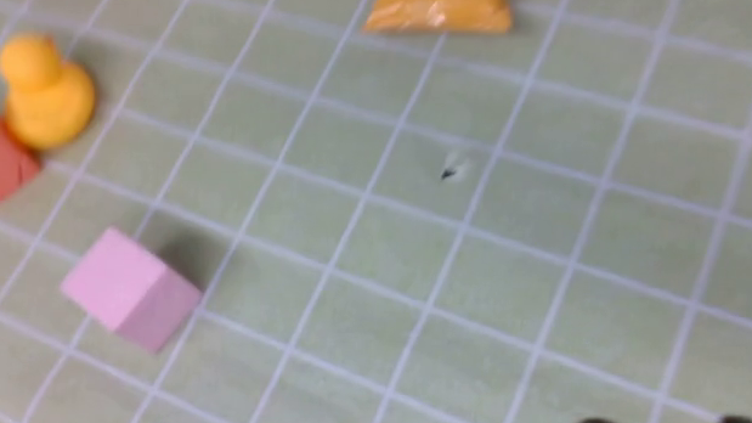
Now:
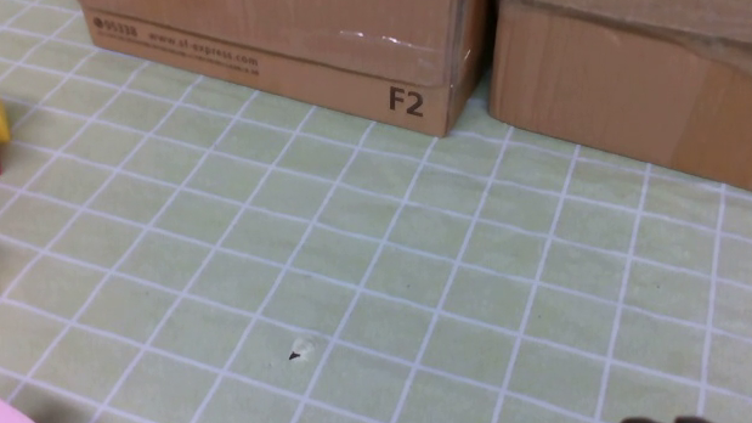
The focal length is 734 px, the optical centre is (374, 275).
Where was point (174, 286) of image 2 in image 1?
[302, 87]
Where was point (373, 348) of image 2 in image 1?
[548, 160]
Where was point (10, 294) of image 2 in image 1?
[126, 104]
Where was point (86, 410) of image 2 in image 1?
[223, 239]
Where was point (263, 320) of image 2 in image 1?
[407, 129]
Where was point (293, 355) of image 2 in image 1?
[446, 173]
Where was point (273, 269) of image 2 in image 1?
[417, 61]
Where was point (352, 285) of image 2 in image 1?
[519, 76]
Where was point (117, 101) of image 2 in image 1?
out of view
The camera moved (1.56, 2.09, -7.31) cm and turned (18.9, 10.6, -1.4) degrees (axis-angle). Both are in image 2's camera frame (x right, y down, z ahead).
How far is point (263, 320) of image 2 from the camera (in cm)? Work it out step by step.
Same point in image 1: (407, 129)
Lens distortion: small
With the camera's turn undone = (407, 129) rotated by (-18.9, -10.6, 1.4) degrees = (270, 373)
Disparity in y = 373 - 320 = 53 px
Pixels from centre = 373 - 275 = 98 px
Depth = (focal length * move down - pixels from centre * move ahead) / disparity = (734 * 2.09 - 98 * (-7.31)) / 53 = (1534.06 - (-716.38)) / 53 = 2250.44 / 53 = 42.5 cm
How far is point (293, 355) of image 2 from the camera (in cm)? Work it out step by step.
Same point in image 1: (446, 173)
Lens distortion: small
With the camera's turn undone = (446, 173) rotated by (-18.9, -10.6, 1.4) degrees = (308, 418)
Disparity in y = 418 - 355 = 63 px
Pixels from centre = 418 - 275 = 143 px
Depth = (focal length * move down - pixels from centre * move ahead) / disparity = (734 * 2.09 - 143 * (-7.31)) / 63 = (1534.06 - (-1045.33)) / 63 = 2579.39 / 63 = 40.9 cm
